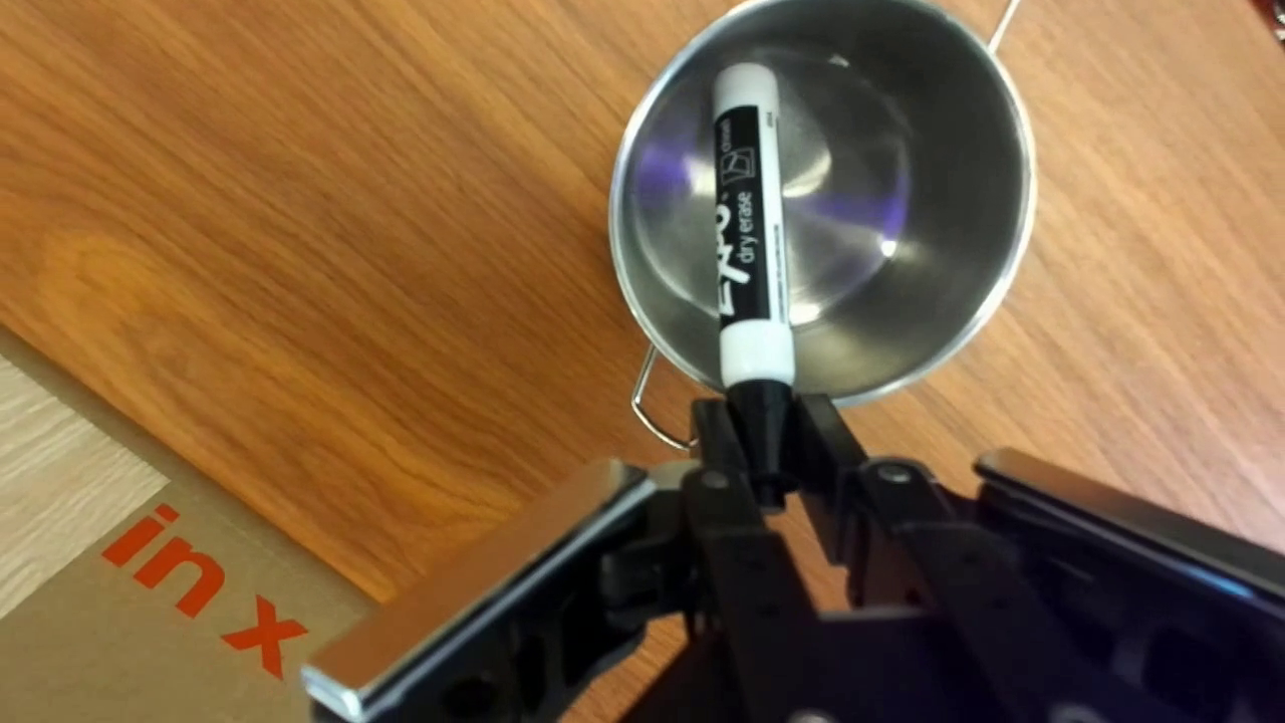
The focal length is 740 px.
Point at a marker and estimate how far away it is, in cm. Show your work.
Position in the image: (756, 337)
Endpoints: (719, 270), (785, 267)
Apparent span = √((785 - 719)² + (270 - 267)²) = 66 px
Physical span ≈ 1.6 cm
Depth = focal length · physical span / apparent span = 740 · 1.6 / 66 = 17.9 cm
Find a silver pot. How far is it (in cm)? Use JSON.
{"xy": [908, 147], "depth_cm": 21.4}
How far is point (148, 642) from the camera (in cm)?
21.1
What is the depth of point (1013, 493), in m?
0.125
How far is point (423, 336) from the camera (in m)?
0.250
